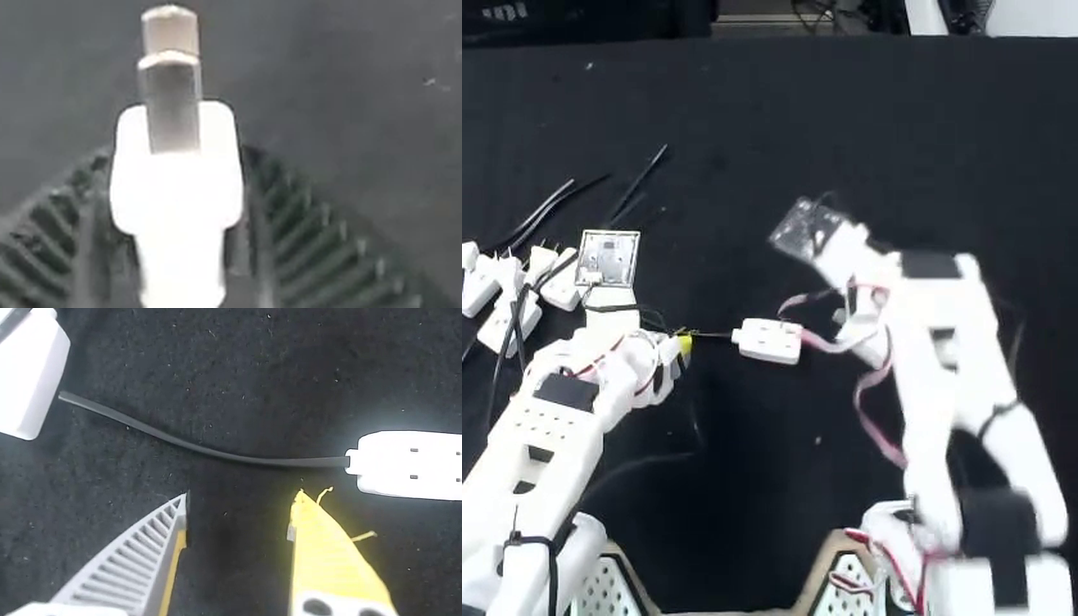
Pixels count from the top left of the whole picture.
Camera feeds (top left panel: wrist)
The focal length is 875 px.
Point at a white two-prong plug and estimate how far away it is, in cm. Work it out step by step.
Location: (175, 200)
Endpoints: (111, 207), (242, 207)
Size in the image = 242 - 111 = 131 px
Actual size: about 1.7 cm
Depth = focal length * actual size / size in the image = 875 * 1.7 / 131 = 11.4 cm
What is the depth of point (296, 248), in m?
0.11
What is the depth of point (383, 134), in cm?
16.5
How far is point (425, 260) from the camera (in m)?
0.18
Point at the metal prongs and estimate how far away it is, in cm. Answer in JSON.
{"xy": [169, 53], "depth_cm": 11.3}
